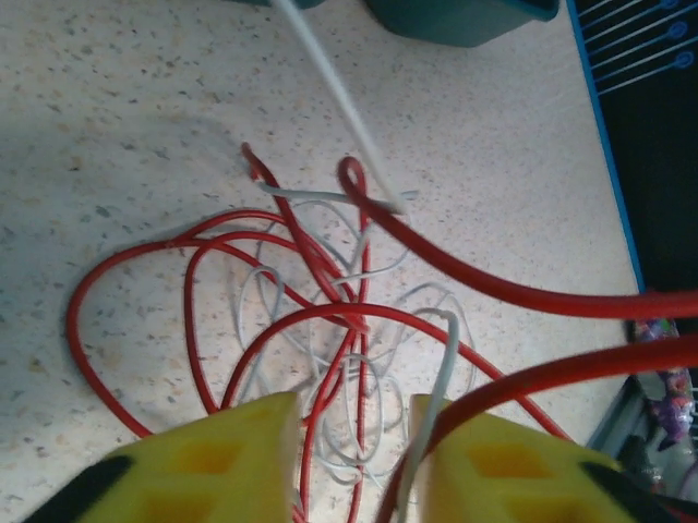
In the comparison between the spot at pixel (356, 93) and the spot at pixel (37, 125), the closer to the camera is the spot at pixel (37, 125).
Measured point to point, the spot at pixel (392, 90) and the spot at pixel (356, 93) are 3.3 cm apart.
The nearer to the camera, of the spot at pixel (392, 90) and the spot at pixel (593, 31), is the spot at pixel (392, 90).
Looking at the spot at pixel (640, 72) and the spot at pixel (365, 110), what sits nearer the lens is the spot at pixel (365, 110).
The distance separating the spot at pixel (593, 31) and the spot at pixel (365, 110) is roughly 51.4 cm.
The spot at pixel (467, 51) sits 33.3 cm from the camera.
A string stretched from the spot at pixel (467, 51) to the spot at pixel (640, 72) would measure 36.3 cm.
